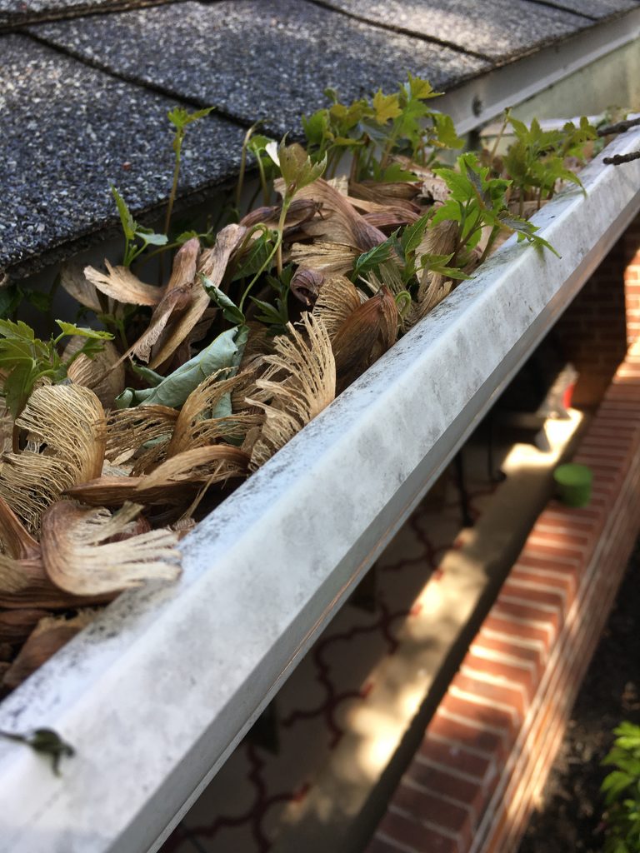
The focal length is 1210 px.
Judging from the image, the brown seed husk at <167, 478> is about 5 cm long.
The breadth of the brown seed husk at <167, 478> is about 1 cm.
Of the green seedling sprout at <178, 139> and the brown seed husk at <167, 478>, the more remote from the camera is the green seedling sprout.
